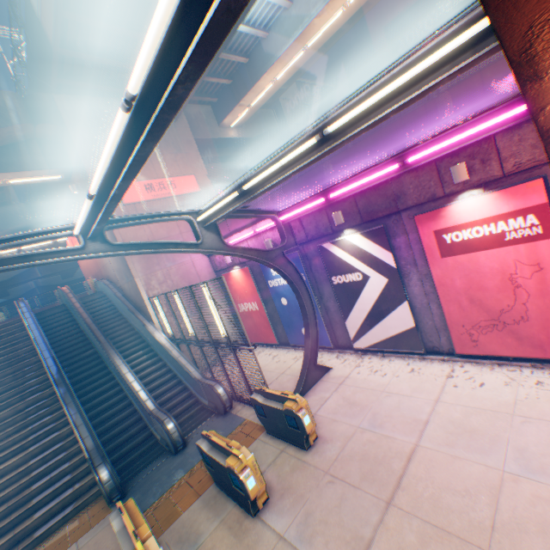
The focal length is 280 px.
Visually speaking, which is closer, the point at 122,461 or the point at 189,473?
the point at 189,473

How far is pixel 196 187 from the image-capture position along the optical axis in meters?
16.4

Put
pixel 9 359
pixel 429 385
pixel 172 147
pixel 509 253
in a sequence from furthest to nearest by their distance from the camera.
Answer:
pixel 172 147 > pixel 9 359 > pixel 429 385 > pixel 509 253

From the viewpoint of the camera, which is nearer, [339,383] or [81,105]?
[339,383]

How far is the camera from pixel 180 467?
820 cm

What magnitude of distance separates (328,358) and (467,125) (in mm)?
8823

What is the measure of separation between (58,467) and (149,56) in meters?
11.9

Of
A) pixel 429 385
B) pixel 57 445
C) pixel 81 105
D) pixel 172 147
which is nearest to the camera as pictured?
pixel 429 385

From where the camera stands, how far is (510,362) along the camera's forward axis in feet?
24.0

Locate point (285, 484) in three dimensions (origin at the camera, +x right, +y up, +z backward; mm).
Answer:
(248, -4833, -6352)

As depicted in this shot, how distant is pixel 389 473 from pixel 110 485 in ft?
23.9

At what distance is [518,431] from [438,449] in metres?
1.56

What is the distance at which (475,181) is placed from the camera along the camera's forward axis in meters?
6.59

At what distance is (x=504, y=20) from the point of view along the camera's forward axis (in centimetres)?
174

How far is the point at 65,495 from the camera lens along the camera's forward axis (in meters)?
8.09

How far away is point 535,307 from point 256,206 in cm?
973

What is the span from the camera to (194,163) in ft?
54.7

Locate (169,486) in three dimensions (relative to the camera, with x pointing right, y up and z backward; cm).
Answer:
(-292, -587, -762)

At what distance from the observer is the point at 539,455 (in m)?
4.98

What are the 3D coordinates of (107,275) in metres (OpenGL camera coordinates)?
(-10.46, -0.03, -17.20)

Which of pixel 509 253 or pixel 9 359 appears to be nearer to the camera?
pixel 509 253

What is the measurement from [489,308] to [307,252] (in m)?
6.02

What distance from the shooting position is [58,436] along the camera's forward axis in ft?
31.1
